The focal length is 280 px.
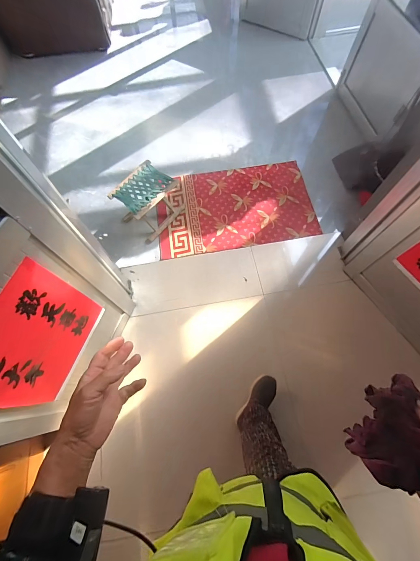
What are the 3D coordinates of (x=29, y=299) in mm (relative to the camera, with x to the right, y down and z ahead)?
(-439, 44, 666)

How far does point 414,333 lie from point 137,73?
2662 millimetres

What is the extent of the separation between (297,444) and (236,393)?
303 millimetres

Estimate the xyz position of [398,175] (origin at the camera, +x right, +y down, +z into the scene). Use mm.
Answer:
(696, -395, 1043)

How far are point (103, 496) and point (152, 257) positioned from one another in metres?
1.251

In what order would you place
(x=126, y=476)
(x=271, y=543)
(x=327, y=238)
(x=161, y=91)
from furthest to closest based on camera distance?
(x=161, y=91)
(x=327, y=238)
(x=126, y=476)
(x=271, y=543)

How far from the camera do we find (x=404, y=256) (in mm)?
1092

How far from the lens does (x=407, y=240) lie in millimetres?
1027

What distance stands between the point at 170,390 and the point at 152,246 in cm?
73.6

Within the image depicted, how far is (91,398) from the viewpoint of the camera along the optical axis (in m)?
0.358

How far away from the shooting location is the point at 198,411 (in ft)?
4.248

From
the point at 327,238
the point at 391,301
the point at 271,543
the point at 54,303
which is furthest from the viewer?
the point at 327,238

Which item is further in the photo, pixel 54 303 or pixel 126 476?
pixel 126 476

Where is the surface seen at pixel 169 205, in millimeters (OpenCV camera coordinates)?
(-248, -449, 1620)

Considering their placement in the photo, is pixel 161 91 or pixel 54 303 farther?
pixel 161 91

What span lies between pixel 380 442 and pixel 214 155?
5.819 ft

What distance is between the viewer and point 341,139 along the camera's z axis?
207.5 centimetres

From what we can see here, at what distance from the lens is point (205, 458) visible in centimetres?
123.9

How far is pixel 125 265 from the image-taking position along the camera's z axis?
145.8 cm

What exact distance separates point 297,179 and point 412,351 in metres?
1.082

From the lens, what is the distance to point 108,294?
1102 mm

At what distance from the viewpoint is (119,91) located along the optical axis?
209.8 cm

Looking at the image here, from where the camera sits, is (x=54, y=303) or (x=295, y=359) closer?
(x=54, y=303)
